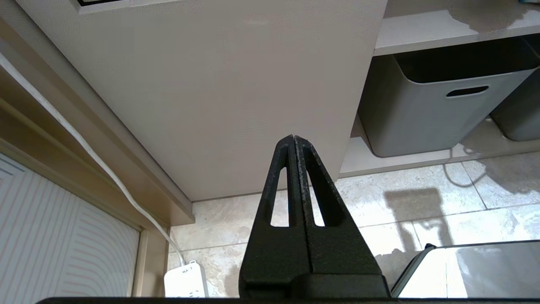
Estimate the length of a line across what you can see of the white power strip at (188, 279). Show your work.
Real size ≈ 10.6 cm
Opposite edges: (164, 282), (205, 278)
Size in pixels = sqrt((205 - 164)^2 + (282 - 278)^2) = 41 px
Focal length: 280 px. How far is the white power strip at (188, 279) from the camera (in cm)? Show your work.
Distance from the camera = focal length * real size / size in pixels = 280 * 10.6 / 41 = 72.4 cm
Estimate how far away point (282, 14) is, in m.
0.328
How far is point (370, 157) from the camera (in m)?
0.771
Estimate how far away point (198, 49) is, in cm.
35.4
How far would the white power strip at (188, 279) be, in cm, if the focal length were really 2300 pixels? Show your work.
Distance from the camera = focal length * real size / size in pixels = 2300 * 10.6 / 41 = 594.6 cm
